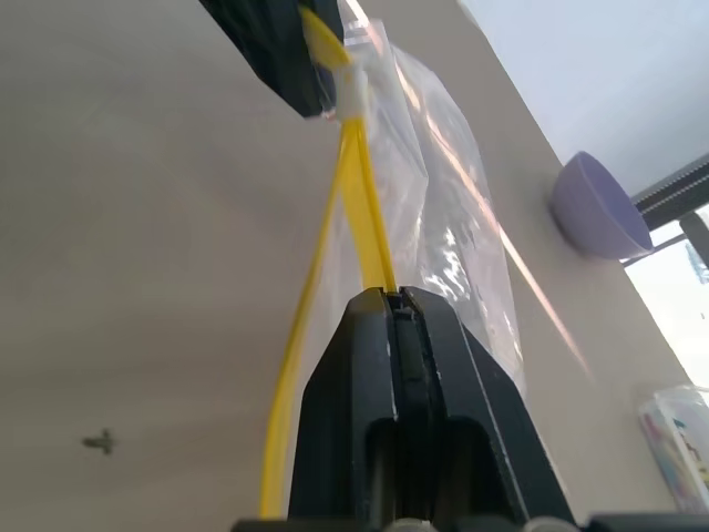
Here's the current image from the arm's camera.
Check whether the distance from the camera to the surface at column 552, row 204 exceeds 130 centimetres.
no
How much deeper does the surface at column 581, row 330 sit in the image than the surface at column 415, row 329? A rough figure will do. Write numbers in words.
thirty-four centimetres
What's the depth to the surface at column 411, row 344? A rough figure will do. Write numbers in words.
seven centimetres
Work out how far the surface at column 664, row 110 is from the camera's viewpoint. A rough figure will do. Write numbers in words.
seventy-eight centimetres
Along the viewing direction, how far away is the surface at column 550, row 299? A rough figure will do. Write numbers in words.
forty centimetres
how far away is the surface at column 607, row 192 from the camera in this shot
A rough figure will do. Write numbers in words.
fifty-five centimetres
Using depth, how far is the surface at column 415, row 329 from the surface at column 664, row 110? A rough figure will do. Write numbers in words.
ninety-five centimetres
